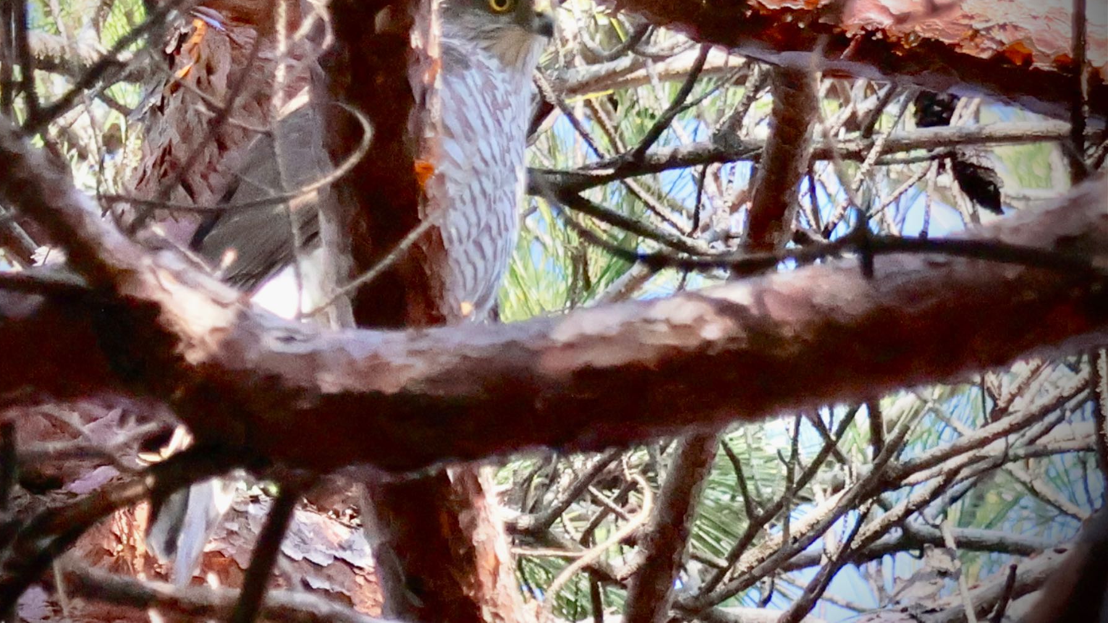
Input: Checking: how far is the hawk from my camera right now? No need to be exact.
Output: 77 centimeters
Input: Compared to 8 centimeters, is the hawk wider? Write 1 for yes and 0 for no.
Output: 1
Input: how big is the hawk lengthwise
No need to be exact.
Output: 35 centimeters
